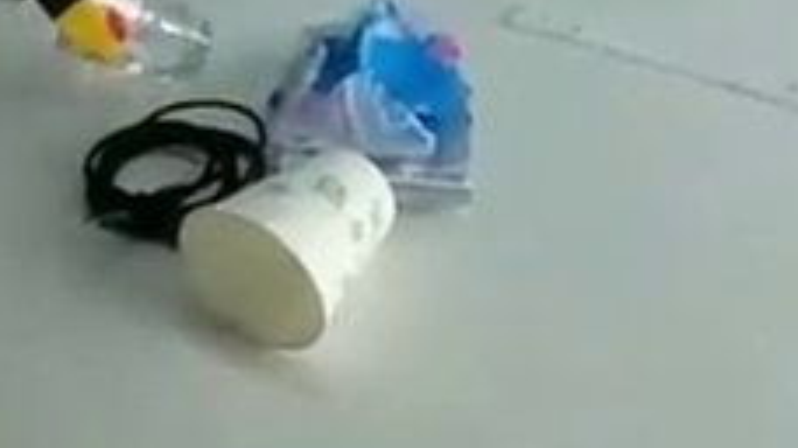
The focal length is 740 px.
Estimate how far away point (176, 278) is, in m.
0.344
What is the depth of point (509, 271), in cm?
36.9
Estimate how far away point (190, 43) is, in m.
0.489
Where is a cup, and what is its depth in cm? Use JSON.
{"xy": [274, 253], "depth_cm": 28.7}
